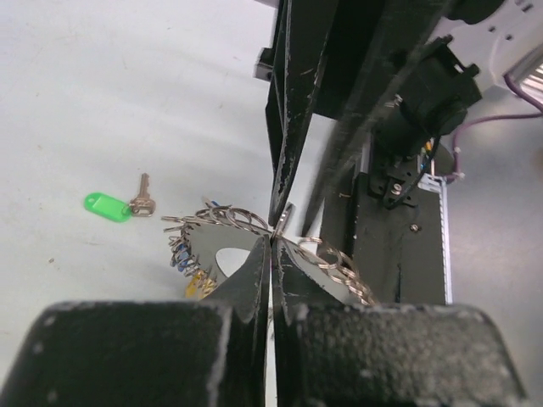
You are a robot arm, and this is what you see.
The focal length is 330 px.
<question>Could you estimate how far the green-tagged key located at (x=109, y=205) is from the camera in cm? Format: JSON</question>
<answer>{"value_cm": 33.9}</answer>
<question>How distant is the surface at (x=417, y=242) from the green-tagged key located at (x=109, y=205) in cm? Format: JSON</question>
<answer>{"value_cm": 35.8}</answer>
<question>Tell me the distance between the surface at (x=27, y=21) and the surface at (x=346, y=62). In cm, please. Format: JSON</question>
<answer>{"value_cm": 48.8}</answer>
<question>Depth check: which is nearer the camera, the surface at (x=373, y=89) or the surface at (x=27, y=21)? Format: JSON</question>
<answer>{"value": "surface at (x=373, y=89)"}</answer>
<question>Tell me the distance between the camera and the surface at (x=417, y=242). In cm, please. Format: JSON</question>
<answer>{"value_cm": 41.1}</answer>
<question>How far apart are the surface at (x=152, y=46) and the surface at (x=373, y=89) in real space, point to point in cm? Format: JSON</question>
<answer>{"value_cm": 43.6}</answer>
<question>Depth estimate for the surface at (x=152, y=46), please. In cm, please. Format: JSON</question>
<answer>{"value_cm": 46.7}</answer>
